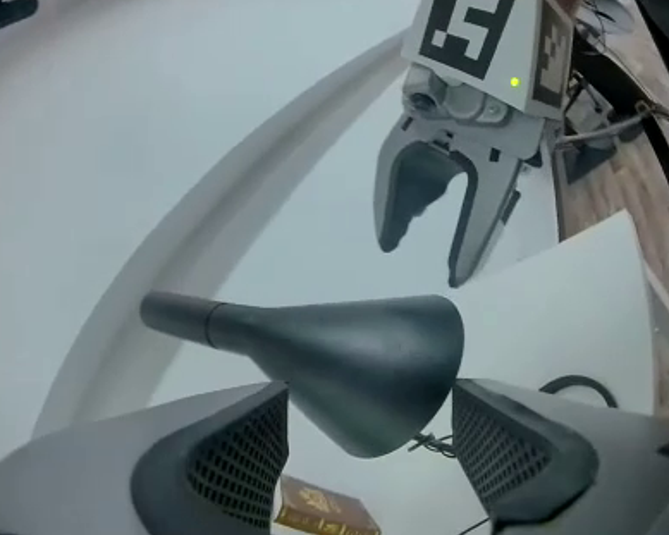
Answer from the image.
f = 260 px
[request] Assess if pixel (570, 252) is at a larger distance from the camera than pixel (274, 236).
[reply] no
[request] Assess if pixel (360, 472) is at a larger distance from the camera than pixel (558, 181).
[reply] no
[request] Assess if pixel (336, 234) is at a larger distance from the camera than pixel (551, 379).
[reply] yes
